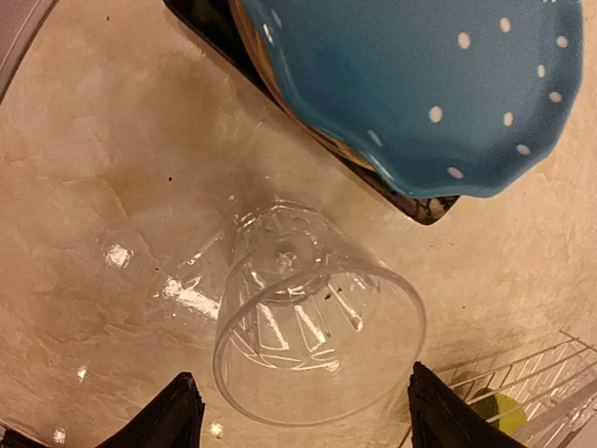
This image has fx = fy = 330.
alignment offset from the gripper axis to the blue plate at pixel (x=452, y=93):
Right by 6 centimetres, up by 8 centimetres
